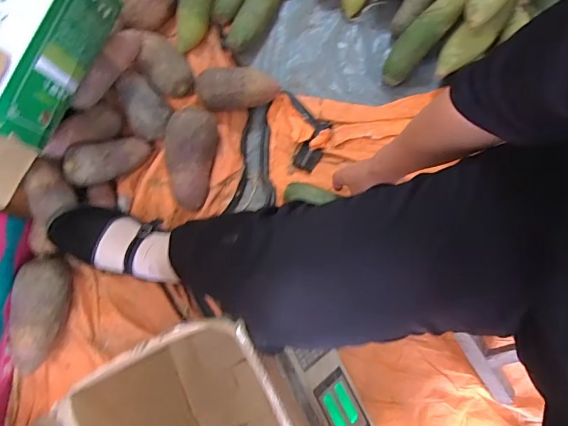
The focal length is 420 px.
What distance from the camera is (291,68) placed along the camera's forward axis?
2.533ft

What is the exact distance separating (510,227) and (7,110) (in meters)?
0.550

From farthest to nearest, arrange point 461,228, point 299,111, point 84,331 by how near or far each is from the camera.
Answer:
point 299,111
point 84,331
point 461,228

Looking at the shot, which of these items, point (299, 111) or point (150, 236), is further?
point (299, 111)

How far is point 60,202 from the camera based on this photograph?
61.7 centimetres

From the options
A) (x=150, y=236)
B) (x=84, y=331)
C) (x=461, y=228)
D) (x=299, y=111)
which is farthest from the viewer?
(x=299, y=111)

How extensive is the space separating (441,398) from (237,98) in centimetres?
58.5

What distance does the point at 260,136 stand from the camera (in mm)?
743

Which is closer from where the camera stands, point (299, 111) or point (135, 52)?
point (135, 52)

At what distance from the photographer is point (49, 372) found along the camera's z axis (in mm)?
668

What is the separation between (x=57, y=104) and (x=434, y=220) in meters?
0.501

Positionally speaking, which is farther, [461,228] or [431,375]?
[431,375]

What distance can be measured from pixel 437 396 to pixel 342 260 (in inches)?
18.07

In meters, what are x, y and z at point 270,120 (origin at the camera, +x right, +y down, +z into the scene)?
(-0.025, -0.169, 0.745)

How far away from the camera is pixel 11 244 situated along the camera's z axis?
627mm

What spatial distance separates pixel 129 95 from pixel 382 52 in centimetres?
47.7

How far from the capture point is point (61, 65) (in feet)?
1.772

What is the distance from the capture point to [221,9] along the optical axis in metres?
0.747

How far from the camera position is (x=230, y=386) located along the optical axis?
23.00 inches

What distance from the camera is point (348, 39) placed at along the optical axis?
791 millimetres

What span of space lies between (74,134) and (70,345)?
13.47 inches

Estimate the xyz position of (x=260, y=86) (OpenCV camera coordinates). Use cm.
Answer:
(-3.9, -21.5, 69.5)

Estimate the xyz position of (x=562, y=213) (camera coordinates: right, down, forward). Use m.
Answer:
(0.204, 0.000, 0.305)
